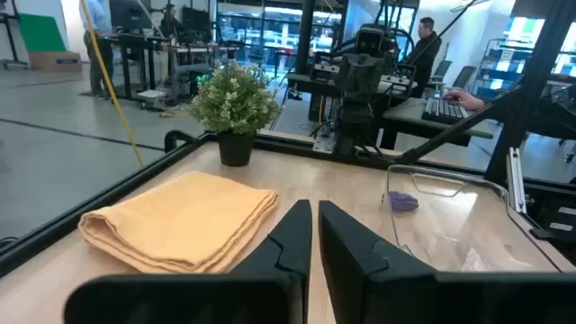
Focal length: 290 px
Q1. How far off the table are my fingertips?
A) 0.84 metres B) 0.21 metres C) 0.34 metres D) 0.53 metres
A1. B)

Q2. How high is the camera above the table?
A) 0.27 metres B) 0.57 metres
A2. A)

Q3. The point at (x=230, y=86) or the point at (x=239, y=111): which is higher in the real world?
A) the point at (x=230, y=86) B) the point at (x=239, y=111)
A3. A)

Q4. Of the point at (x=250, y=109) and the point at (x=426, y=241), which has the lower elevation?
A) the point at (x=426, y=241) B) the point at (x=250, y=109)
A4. A)

